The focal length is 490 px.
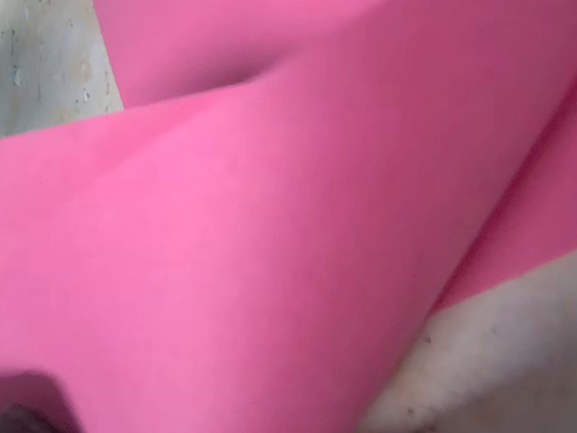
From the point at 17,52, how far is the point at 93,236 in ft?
0.570

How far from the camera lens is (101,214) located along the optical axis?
0.071 metres

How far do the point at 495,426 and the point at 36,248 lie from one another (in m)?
0.077

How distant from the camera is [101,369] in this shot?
7.3 cm

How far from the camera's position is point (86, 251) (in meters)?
0.072

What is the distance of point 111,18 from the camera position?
160 millimetres

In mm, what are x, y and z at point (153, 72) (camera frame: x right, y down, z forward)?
(-36, -35, 142)

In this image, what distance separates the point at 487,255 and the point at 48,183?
0.239ft

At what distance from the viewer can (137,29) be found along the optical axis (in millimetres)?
148

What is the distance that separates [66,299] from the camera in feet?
0.245

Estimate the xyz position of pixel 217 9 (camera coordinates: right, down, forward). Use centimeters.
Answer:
(-1.6, -4.4, 12.1)

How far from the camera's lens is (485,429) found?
7.7 centimetres

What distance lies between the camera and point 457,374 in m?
0.080

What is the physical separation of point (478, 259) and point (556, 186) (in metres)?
0.016

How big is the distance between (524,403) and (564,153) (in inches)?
1.42

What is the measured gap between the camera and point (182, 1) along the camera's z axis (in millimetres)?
131

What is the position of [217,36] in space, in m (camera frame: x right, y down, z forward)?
(-0.015, -0.038, 0.121)
